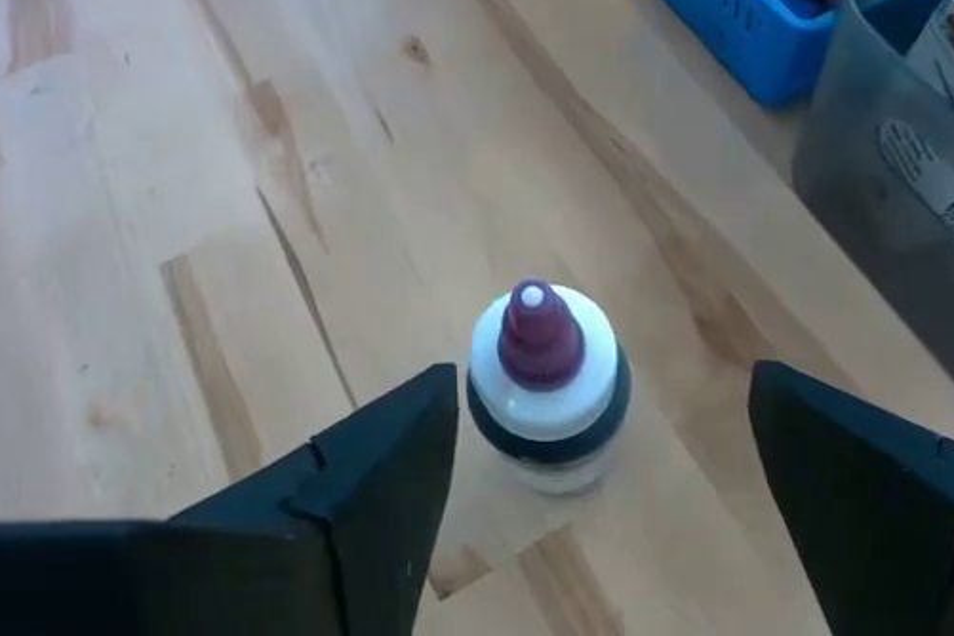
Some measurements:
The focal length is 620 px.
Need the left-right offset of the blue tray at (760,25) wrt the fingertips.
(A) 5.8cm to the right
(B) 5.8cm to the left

(A)

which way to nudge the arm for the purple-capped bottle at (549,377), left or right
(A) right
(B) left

(B)

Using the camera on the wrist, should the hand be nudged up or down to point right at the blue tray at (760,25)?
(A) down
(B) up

(B)

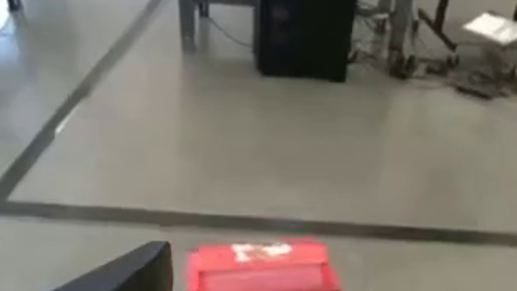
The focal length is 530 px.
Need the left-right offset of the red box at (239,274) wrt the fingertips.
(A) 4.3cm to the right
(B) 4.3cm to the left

(B)

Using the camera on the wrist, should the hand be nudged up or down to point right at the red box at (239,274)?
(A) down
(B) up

(A)

